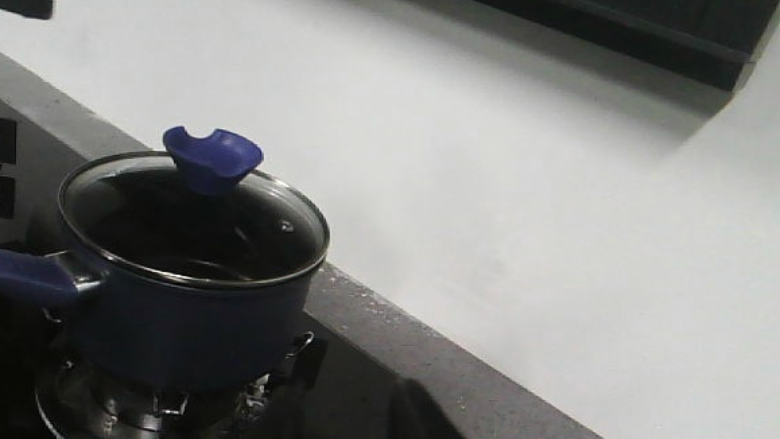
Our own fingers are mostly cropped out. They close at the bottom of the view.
fingers closest to the pot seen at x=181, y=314 or the blue knob = pot
